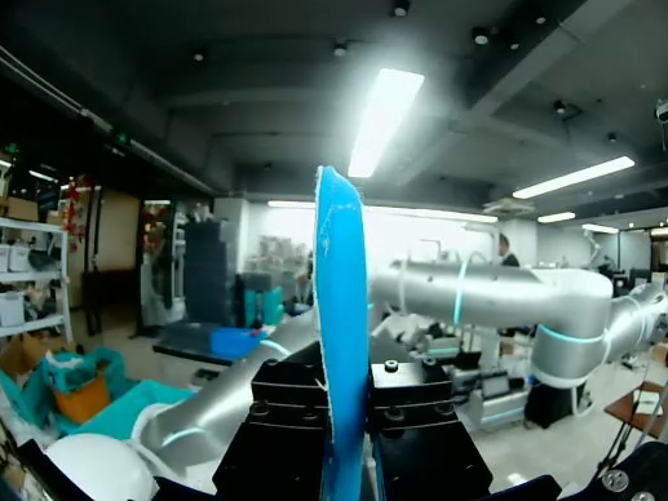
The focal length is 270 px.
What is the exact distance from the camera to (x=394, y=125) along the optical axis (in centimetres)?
208.7

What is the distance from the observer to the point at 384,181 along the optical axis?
4.727m

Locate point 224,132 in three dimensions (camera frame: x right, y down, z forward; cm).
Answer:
(-162.4, -169.8, 349.1)

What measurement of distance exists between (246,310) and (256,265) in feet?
10.541

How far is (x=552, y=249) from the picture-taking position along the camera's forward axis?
168.62 inches

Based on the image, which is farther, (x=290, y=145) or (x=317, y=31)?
(x=290, y=145)

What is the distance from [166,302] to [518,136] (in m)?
5.564

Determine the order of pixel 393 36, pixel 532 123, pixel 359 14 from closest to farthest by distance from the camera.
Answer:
pixel 359 14, pixel 393 36, pixel 532 123

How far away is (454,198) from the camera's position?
4702 mm

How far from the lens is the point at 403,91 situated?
1582mm

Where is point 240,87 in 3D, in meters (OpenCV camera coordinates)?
(-0.916, -1.546, 2.170)

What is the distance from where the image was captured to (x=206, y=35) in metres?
1.587

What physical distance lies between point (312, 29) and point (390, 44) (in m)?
0.655

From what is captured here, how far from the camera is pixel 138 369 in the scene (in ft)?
7.477

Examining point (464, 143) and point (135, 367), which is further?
point (464, 143)

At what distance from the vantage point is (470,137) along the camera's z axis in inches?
115.57

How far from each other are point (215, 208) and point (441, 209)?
4.334 metres

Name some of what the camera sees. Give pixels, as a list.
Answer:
- blue foam insole (343,350)
